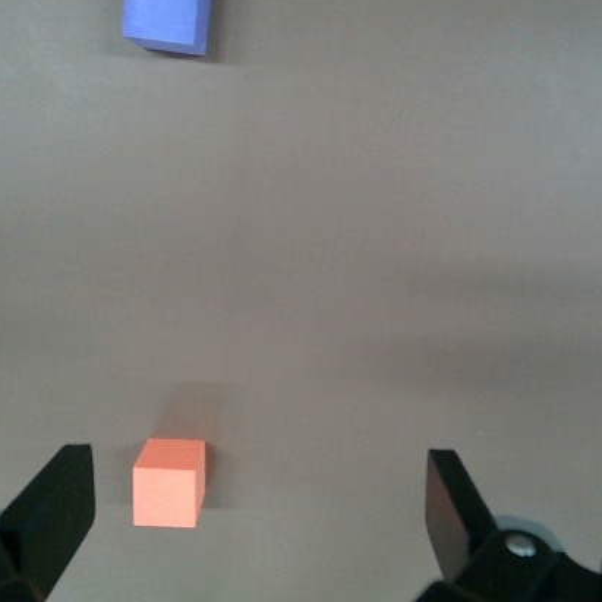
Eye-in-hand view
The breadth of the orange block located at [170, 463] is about 6.8 cm.
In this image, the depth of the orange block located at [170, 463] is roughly 55.8 cm.
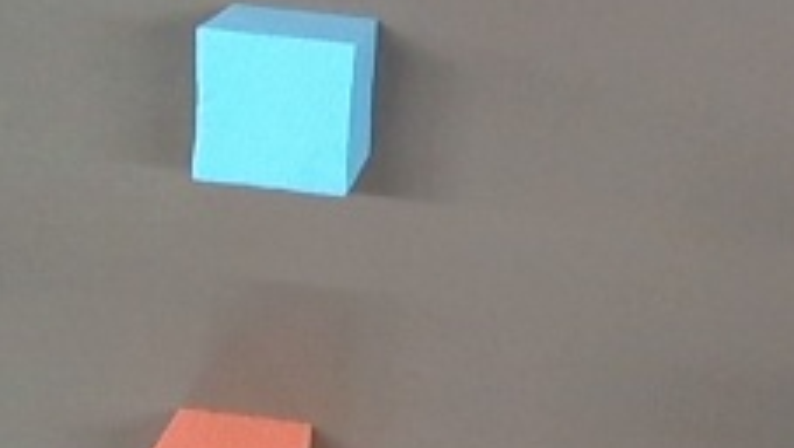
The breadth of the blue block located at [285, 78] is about 6.5 cm.
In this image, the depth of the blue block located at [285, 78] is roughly 50.3 cm.
